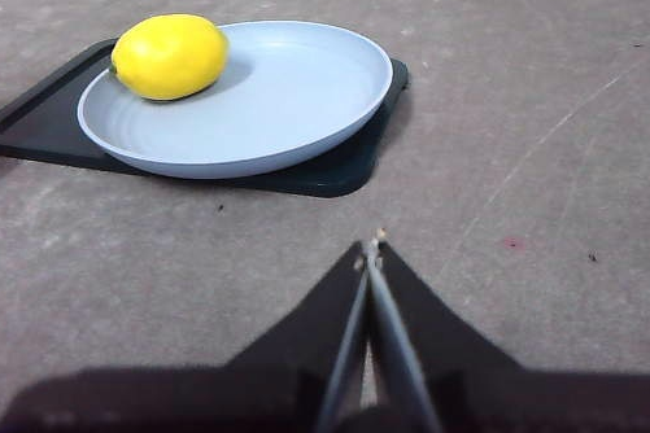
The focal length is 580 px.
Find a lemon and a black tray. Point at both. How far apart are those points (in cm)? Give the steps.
Lemon: at (171, 55), depth: about 37.9 cm
Black tray: at (35, 112), depth: about 41.4 cm
Gap in the image plane: about 11.3 cm
Depth gap = 41.4 - 37.9 = 3.5 cm
Total distance = sqrt(gap in the image plane^2 + depth gap^2) = sqrt(11.3^2 + 3.5^2) = 11.8 cm
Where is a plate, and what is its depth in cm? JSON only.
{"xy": [296, 100], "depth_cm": 40.3}
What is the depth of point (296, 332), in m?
0.09
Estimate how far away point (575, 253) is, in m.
0.29
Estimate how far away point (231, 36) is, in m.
0.46
